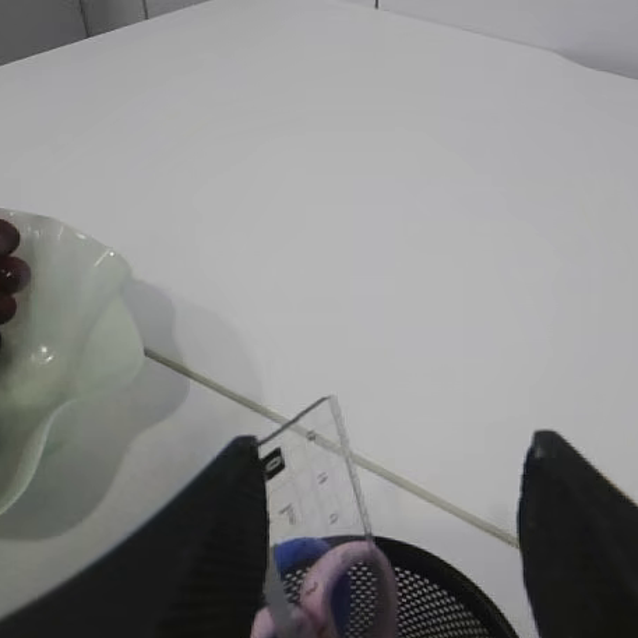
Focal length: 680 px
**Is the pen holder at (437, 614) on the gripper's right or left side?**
Going by the photo, right.

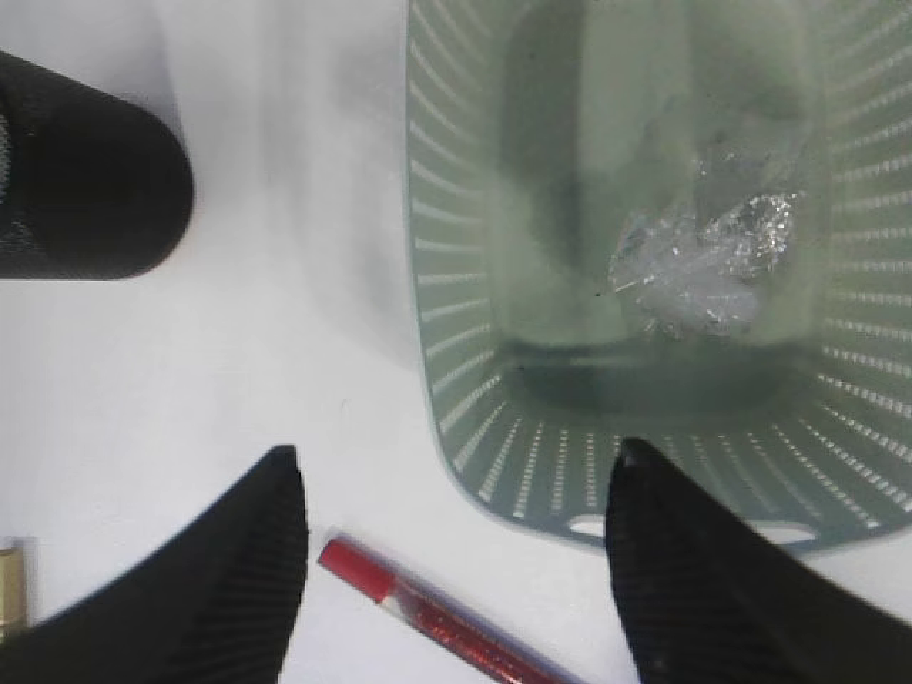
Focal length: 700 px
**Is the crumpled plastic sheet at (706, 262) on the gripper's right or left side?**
Going by the photo, right.

